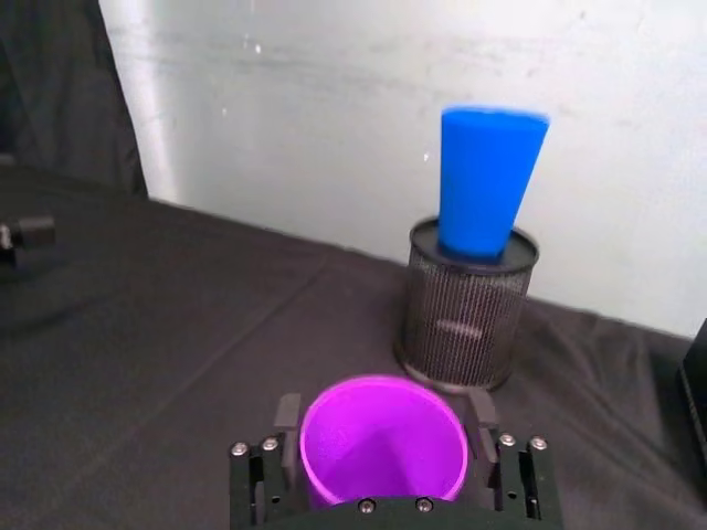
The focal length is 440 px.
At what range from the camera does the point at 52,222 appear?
0.284m

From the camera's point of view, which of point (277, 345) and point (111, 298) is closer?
point (277, 345)

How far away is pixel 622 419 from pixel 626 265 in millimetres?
426

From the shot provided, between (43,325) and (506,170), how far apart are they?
1.186 feet

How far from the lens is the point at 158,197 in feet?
3.228

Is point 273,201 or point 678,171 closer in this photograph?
point 678,171

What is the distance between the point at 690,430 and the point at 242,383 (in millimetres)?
295

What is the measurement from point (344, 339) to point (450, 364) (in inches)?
3.58

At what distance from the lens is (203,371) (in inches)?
12.05

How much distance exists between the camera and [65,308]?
36.6 cm

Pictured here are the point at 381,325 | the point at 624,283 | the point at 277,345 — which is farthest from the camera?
the point at 624,283

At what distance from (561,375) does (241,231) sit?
1.191 feet

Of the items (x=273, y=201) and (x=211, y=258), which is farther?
(x=273, y=201)

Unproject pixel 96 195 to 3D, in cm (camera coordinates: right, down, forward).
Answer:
(-34.5, -9.4, 58.2)

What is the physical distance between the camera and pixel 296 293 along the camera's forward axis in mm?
402

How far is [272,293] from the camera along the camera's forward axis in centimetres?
40.1

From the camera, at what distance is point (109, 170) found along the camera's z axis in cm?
82.5

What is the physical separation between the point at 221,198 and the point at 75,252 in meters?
0.491

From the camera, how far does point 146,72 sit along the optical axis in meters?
0.863

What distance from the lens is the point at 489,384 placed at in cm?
30.0

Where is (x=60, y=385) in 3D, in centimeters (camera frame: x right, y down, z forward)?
(-19.5, 8.0, 28.8)

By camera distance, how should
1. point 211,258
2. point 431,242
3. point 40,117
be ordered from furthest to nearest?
point 40,117 > point 211,258 > point 431,242

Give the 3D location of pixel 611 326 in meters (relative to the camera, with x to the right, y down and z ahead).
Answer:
(0.227, 0.053, 0.379)
